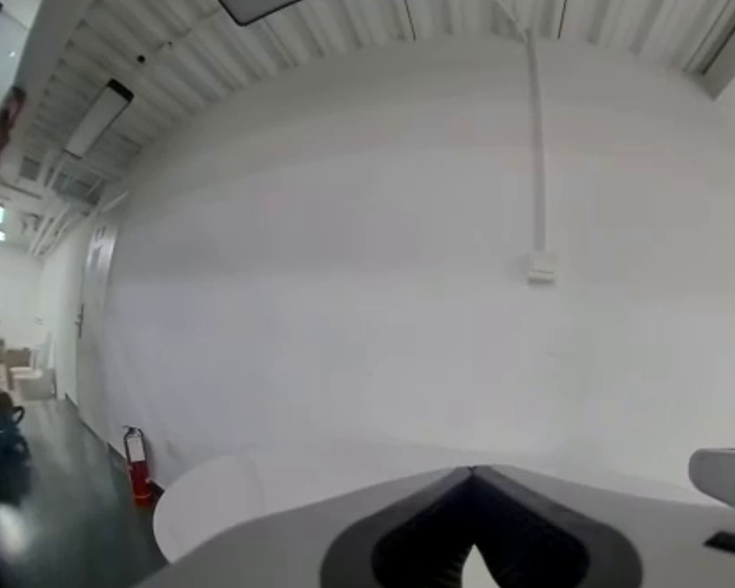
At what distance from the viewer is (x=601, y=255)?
60.5 cm

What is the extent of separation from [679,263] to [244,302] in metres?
1.554

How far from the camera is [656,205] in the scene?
546 millimetres

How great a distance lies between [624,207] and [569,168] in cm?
22.8

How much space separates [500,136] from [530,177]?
0.649ft

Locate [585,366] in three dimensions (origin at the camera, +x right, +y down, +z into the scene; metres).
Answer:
(0.608, 0.195, 0.563)

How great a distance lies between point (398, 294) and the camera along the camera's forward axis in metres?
0.827

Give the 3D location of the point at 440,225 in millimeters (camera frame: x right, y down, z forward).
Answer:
(223, -224, 822)

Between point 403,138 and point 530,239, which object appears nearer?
point 530,239

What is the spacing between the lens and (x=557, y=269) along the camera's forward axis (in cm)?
65.5

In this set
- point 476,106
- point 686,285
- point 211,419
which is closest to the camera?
point 686,285

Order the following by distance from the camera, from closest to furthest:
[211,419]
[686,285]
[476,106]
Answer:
[686,285], [476,106], [211,419]

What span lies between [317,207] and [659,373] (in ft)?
4.237

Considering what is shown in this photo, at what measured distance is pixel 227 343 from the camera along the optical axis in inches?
41.07

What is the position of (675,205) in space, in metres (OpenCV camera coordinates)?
(1.004, -0.373, 0.512)

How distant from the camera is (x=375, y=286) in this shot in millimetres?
860

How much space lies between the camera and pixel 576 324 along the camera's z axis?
60.0 centimetres

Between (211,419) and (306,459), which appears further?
(211,419)

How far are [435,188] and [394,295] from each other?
0.386 metres

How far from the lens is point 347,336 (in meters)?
0.861

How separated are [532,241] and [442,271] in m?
0.295

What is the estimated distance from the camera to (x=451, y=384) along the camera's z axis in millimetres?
710
